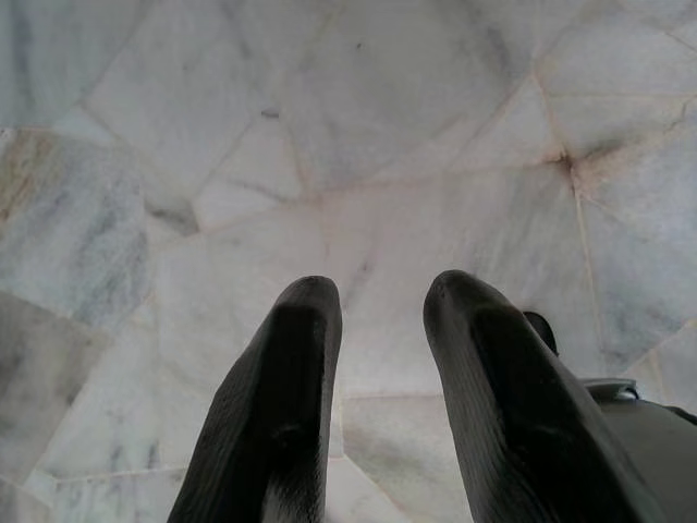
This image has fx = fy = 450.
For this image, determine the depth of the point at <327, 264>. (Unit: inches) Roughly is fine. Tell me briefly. Estimated at 28 in.
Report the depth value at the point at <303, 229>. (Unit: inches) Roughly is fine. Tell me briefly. The camera is 29 in from the point at <303, 229>.
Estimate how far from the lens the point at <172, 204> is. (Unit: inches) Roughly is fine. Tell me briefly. The depth is 31 in.
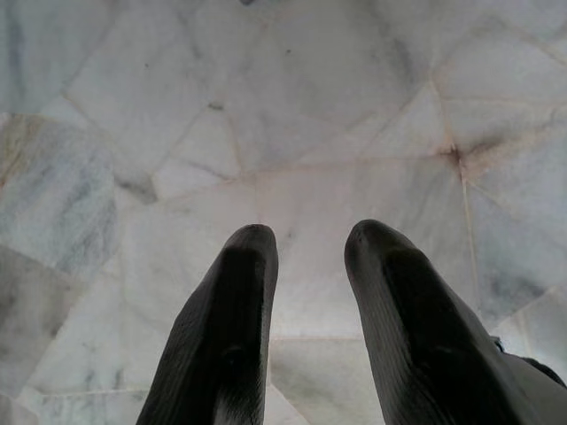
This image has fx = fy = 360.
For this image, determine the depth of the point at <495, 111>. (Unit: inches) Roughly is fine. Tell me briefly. Estimated at 25 in.
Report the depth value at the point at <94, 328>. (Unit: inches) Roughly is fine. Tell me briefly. The camera is 32 in from the point at <94, 328>.
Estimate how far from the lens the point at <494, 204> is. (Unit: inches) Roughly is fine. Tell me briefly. The depth is 25 in.
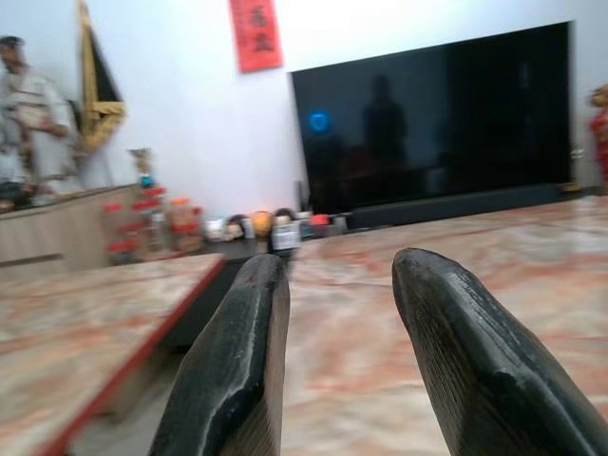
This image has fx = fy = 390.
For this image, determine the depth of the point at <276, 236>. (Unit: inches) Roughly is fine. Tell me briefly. Estimated at 56 in.
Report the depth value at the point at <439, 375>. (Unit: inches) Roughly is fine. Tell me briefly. The camera is 3 in from the point at <439, 375>.
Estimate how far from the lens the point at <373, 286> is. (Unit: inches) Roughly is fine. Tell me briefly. The depth is 24 in.
